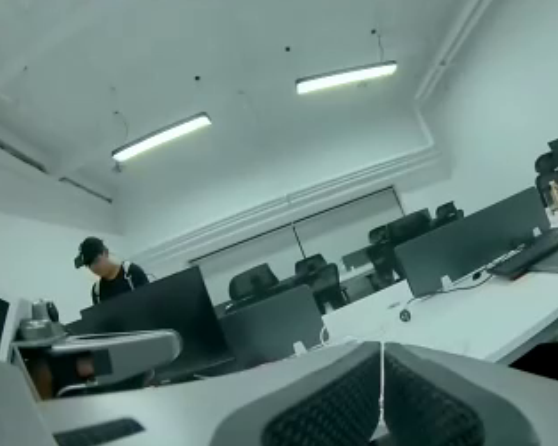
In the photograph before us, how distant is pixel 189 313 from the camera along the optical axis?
0.995 m

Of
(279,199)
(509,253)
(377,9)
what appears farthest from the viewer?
(279,199)

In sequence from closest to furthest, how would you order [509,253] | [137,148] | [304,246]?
[509,253]
[137,148]
[304,246]

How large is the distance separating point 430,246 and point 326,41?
9.227ft

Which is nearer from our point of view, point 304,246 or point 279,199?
point 279,199

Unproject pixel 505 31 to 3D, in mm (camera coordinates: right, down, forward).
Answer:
(2042, -1960, 1644)

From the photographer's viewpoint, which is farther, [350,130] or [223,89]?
[350,130]

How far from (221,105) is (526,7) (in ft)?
11.834

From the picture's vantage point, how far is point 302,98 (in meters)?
3.637

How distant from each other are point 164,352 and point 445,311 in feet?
2.713

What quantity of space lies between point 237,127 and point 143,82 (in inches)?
55.30

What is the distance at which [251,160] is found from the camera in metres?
4.054

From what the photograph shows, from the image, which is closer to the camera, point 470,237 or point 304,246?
point 470,237

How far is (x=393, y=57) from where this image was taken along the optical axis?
2.999 meters

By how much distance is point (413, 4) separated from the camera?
2.204 meters

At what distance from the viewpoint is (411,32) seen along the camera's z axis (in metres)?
2.594

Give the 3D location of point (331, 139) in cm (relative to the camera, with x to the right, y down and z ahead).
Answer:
(72.2, -123.2, 385.1)

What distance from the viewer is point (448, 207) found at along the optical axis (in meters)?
3.000

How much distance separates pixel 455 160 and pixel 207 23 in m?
3.665

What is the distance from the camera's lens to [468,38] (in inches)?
86.76

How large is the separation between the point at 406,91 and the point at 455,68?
1041 mm

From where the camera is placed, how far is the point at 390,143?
3653 mm

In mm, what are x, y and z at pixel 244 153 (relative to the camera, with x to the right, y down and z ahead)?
(-536, -1009, 4105)
